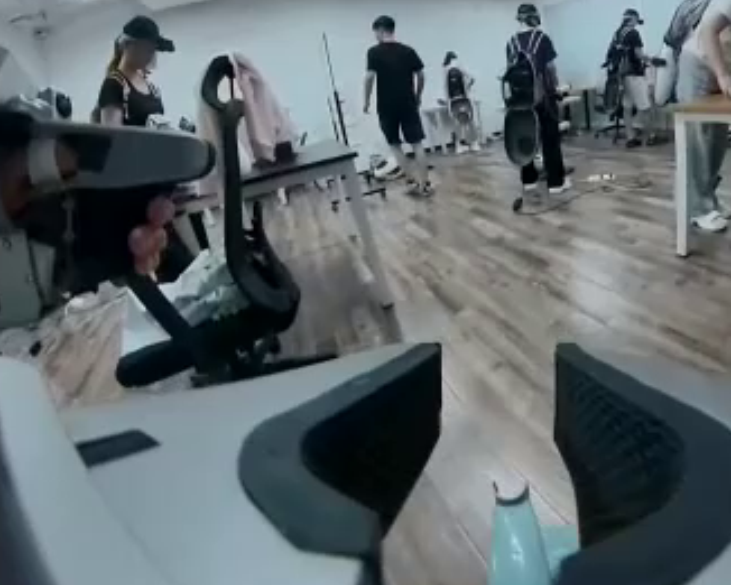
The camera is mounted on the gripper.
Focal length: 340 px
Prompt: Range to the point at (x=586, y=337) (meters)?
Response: 1.10

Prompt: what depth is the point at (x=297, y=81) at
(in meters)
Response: 4.51

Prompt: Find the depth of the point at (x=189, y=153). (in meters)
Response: 0.18

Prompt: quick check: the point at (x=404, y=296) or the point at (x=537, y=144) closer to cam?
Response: point at (x=404, y=296)

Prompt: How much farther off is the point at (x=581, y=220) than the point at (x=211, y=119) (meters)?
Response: 0.93

